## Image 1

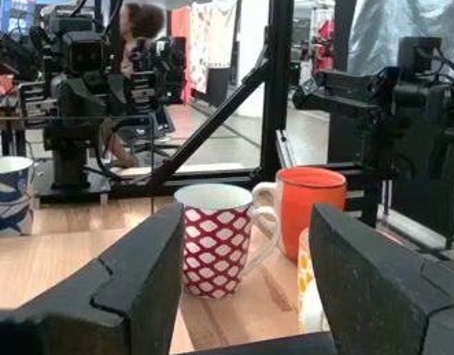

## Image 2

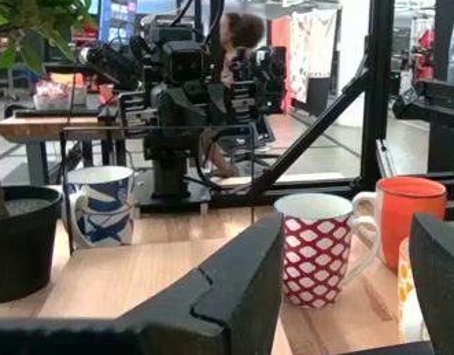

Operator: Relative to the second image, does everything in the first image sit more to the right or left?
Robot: left
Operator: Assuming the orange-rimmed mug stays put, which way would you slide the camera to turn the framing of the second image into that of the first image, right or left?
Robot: right
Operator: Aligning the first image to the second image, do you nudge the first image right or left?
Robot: right
